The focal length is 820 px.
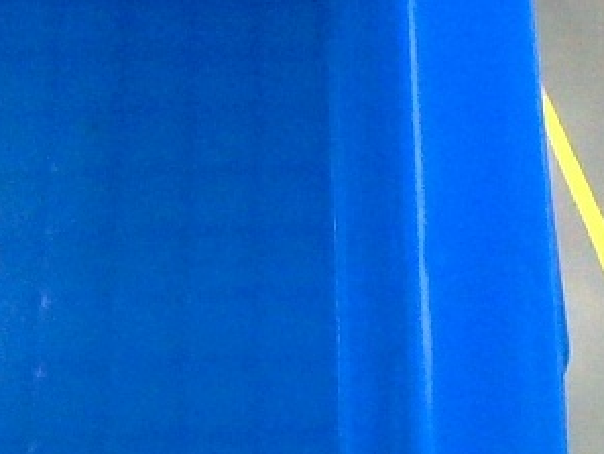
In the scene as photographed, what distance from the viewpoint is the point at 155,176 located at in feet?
0.85

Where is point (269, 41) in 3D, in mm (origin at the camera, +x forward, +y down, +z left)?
(273, -59, 10)

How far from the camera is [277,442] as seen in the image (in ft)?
0.74

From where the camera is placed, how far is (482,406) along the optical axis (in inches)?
2.96

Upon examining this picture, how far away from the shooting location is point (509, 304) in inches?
3.10

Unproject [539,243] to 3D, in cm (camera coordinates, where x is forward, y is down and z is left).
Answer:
(8.0, 0.2, -2.4)

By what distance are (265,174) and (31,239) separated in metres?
0.07

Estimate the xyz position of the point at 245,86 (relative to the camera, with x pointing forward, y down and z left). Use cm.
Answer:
(26.9, -4.4, 1.7)

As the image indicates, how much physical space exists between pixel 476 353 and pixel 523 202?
0.02 meters

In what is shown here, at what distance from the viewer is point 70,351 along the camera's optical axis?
24.0 cm

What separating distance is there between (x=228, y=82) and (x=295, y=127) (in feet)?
0.09

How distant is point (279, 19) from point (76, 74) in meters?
0.07

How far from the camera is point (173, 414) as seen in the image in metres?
0.23

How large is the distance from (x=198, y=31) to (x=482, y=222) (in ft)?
0.68

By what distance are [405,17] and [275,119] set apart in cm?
17.3

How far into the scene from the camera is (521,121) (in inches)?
3.40

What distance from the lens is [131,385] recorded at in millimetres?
235

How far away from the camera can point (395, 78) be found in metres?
0.10
